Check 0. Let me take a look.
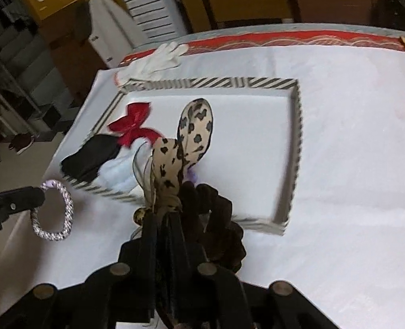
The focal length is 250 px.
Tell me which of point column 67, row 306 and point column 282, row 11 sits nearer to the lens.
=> Depth-wise, of point column 67, row 306 and point column 282, row 11, the nearer is point column 67, row 306.
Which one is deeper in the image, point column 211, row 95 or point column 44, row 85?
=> Comparing point column 211, row 95 and point column 44, row 85, the more distant object is point column 44, row 85.
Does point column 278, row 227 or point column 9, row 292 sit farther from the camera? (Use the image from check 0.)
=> Of point column 278, row 227 and point column 9, row 292, the more distant from the viewpoint is point column 9, row 292.
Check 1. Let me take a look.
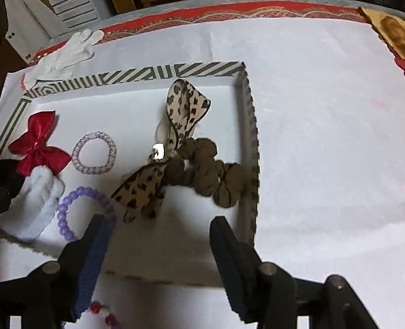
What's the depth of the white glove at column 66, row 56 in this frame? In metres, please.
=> From the look of it, the white glove at column 66, row 56 is 0.379 m from the camera.
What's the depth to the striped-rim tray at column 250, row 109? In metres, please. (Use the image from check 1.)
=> The depth at the striped-rim tray at column 250, row 109 is 0.231 m.
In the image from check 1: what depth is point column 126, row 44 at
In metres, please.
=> The camera is separated from point column 126, row 44 by 0.378 m.
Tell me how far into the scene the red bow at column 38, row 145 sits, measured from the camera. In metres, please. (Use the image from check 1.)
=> The red bow at column 38, row 145 has a depth from the camera of 0.258 m.
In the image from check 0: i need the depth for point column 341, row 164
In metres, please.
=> The picture puts point column 341, row 164 at a depth of 0.279 m.
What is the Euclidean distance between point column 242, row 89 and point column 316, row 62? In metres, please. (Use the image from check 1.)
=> Point column 316, row 62 lies at a distance from point column 242, row 89 of about 0.139 m.
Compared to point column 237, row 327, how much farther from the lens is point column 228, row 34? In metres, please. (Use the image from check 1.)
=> The extra depth of point column 228, row 34 over point column 237, row 327 is 0.188 m.
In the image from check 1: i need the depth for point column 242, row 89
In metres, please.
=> From the lens, point column 242, row 89 is about 0.266 m away.
